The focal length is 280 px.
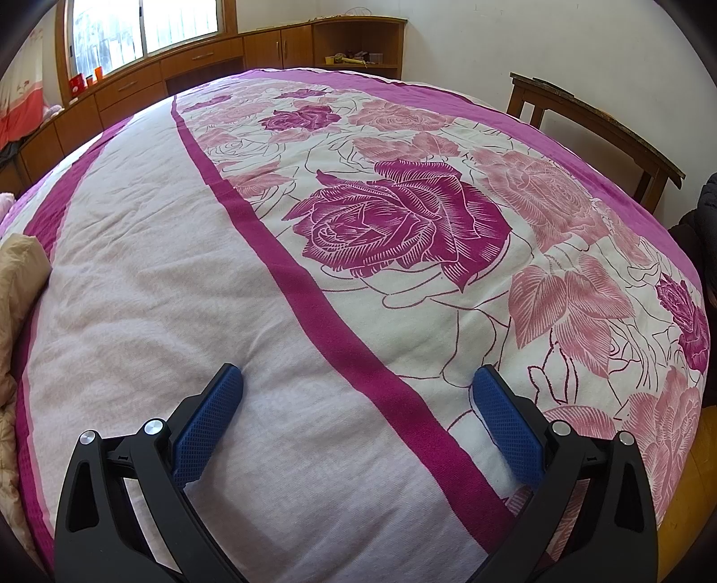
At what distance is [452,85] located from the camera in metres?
1.156

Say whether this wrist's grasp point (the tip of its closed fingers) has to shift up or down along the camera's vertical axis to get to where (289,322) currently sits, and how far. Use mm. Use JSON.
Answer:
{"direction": "up", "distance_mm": 25}

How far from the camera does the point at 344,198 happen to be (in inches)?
6.36

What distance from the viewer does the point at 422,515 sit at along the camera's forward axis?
2.54 inches

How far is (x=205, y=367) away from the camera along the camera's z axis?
0.319ft

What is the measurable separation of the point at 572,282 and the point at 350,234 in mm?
126

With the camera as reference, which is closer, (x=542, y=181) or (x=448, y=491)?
(x=448, y=491)

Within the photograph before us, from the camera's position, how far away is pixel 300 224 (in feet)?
0.485

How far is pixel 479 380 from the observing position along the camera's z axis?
90 mm

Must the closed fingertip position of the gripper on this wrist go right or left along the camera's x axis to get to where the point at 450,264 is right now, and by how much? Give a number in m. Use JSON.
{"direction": "right", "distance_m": 0.044}

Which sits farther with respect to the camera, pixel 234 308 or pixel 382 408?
pixel 234 308

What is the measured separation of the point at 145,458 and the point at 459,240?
15.8 centimetres

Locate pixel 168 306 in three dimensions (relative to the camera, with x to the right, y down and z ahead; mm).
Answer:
(-93, 6, 115)

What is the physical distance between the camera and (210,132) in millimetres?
270

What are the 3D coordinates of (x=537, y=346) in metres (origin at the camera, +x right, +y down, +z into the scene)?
(0.077, 0.023, 0.098)

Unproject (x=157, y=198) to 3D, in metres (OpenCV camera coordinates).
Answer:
(-0.169, -0.081, 0.181)

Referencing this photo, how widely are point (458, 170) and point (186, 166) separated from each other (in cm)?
24.7

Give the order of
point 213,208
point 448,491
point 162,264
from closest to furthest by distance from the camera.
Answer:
point 448,491, point 162,264, point 213,208

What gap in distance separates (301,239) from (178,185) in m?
0.151

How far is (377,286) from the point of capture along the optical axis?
120 millimetres

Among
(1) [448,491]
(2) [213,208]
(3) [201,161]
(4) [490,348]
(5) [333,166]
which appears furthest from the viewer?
(3) [201,161]

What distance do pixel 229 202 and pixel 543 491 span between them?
0.685 feet

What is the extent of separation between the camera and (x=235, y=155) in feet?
0.718

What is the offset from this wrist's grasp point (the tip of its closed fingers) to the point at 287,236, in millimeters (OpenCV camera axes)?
(-38, -67, 13)

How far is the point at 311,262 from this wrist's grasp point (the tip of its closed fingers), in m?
0.056

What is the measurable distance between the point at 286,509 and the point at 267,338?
0.065m

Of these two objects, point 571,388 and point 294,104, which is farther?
point 294,104
